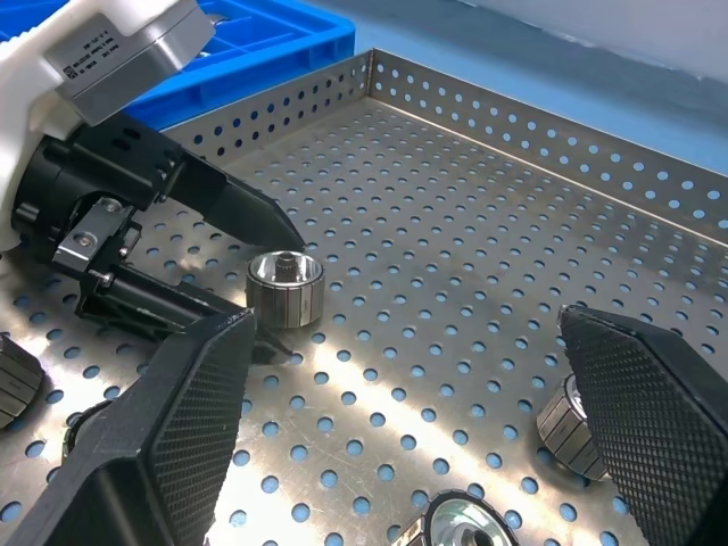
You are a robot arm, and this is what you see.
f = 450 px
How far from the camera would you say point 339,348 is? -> about 0.235 m
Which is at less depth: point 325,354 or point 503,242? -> point 325,354
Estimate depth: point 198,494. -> about 0.072 m
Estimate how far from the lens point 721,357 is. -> about 0.256 m
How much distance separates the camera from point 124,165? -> about 0.179 m
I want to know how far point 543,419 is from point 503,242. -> about 0.139 m
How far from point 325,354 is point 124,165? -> about 0.126 m
